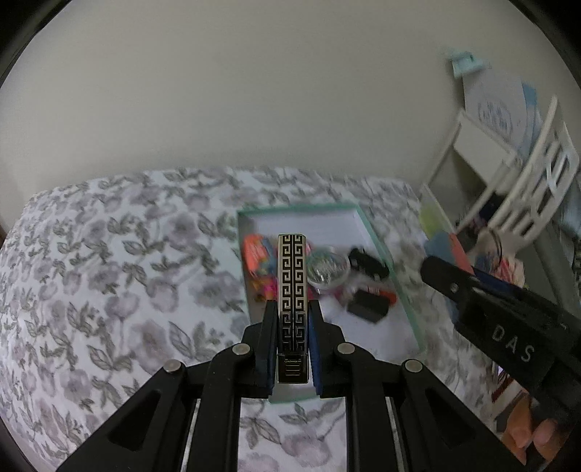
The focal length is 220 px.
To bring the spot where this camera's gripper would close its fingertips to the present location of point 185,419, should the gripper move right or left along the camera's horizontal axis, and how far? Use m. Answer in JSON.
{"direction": "left", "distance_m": 0.033}

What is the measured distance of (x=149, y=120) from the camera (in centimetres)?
36.9

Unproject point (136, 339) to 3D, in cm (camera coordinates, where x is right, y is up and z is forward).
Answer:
(-21.3, -12.5, 23.8)

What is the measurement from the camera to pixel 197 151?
454mm

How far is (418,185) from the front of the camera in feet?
1.968

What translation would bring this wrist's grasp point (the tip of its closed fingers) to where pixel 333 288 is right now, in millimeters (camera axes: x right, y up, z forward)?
(59, -18, 161)

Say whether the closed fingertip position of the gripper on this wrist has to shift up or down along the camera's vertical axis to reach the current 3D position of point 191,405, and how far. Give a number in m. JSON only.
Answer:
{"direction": "down", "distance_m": 0.019}

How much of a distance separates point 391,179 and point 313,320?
1.891ft

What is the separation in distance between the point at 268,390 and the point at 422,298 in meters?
0.376

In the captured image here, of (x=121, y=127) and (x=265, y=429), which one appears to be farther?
(x=121, y=127)

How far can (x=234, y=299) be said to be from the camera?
302 mm

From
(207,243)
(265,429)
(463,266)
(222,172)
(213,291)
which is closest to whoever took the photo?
(463,266)

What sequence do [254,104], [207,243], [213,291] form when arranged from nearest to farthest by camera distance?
[213,291], [207,243], [254,104]

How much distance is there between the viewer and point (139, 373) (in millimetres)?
212

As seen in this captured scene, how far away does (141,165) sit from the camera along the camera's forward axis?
448 millimetres

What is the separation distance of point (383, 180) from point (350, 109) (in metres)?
0.215

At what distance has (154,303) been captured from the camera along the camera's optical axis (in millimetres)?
275

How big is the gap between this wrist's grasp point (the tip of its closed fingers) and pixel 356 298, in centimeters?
18.2

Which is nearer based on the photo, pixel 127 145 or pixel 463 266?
pixel 463 266

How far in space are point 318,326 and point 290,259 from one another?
4.4 centimetres

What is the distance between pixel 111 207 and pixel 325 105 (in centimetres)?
51.8

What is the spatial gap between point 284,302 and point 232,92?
1.467ft

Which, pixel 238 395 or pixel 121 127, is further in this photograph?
pixel 121 127

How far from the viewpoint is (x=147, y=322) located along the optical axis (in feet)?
0.843

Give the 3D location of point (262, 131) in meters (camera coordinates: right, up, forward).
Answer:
(-0.060, 0.261, 0.444)

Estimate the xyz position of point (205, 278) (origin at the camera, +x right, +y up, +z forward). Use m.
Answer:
(-0.125, -0.043, 0.314)

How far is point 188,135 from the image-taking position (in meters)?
0.420
